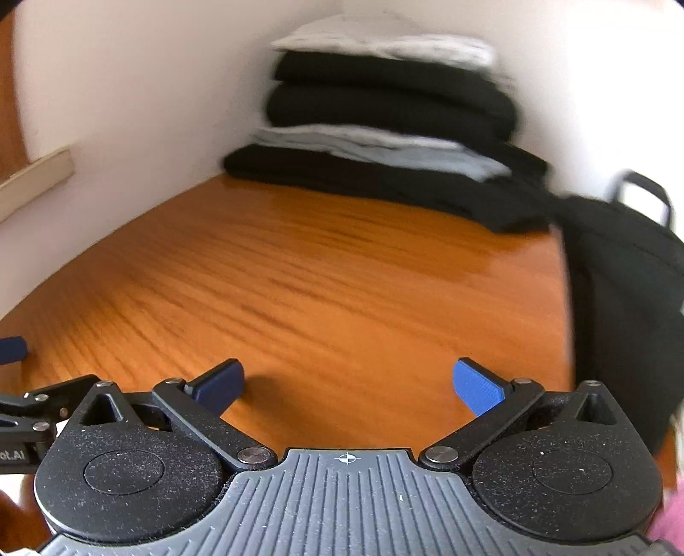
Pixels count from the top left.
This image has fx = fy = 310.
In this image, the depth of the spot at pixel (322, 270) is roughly 23.0 centimeters.
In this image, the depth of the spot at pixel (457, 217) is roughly 29.3 centimeters.
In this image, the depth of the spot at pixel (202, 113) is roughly 34.8 centimeters.
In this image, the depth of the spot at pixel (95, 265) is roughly 24.3 centimeters.
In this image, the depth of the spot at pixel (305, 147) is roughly 40.3 centimeters.
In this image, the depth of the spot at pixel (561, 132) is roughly 43.9 centimeters.
